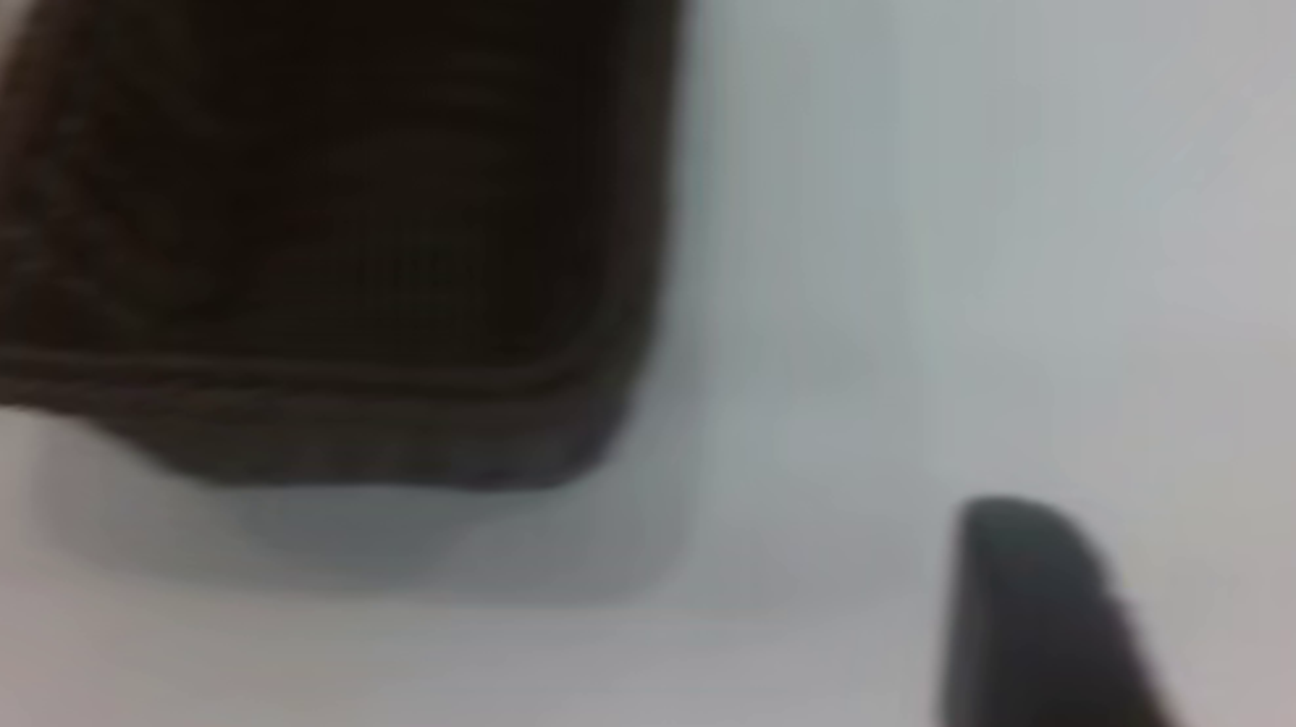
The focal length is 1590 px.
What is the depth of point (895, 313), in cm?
52.6
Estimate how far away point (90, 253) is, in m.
0.466
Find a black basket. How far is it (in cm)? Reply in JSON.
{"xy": [331, 90], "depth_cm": 57.6}
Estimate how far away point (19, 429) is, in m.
0.501
